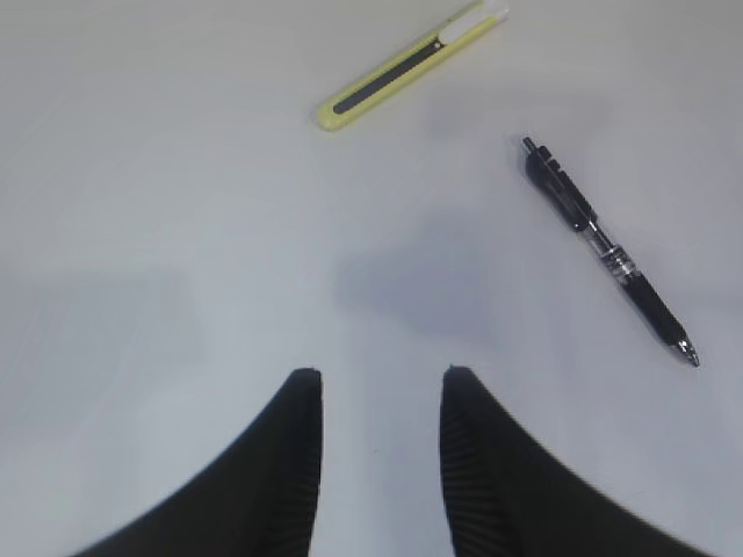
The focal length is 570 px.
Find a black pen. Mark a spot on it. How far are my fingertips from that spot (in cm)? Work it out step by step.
Where the fingertips would meet: pixel (383, 410), depth ~ 12.0 cm
Black pen: pixel (610, 248), depth ~ 30.1 cm
Forward = object depth - fingertip depth = 30.1 - 12.0 = 18.1 cm
Right of the fingertips ~ 12.2 cm
Down from the fingertips ~ -3.8 cm
Total distance = sqrt(forward**2 + right**2 + down**2) = sqrt(18.1**2 + 12.2**2 + (-3.8)**2) = 22.2 cm
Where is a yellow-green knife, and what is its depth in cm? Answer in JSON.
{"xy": [412, 65], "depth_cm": 31.1}
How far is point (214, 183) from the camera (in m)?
0.291
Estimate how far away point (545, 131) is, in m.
0.320
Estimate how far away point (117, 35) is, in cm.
30.2
